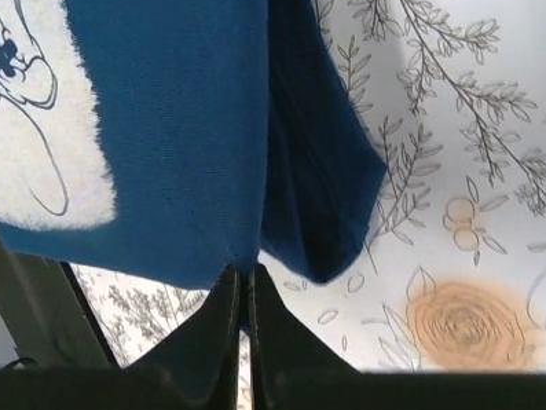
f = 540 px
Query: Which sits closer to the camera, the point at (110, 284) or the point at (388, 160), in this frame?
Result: The point at (388, 160).
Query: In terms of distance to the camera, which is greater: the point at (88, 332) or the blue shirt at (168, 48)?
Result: The point at (88, 332).
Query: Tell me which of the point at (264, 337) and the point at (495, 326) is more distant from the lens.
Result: The point at (495, 326).
